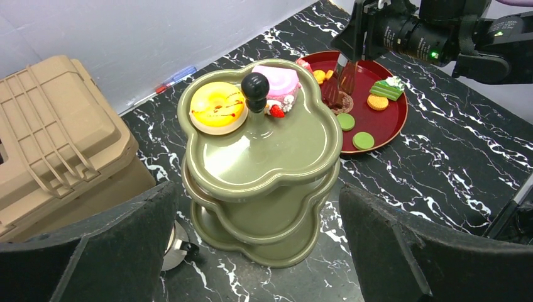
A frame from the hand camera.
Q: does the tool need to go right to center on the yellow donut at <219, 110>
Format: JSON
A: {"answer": false}
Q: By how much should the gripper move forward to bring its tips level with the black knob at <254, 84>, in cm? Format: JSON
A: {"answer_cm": 14}
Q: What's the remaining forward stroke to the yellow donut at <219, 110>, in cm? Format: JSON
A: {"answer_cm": 16}
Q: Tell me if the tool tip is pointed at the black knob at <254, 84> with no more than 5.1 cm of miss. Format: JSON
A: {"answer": true}
